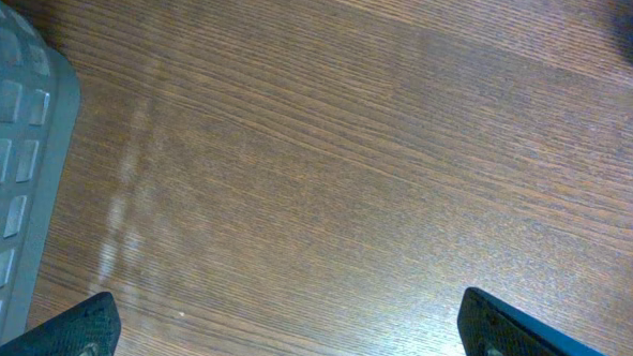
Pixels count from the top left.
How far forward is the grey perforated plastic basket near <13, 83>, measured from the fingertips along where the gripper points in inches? 4.8 in
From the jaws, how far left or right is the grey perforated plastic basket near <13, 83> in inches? 5.9 in to the left
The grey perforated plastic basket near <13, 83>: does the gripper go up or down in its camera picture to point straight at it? Up
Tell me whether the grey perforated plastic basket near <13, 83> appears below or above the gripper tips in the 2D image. Above
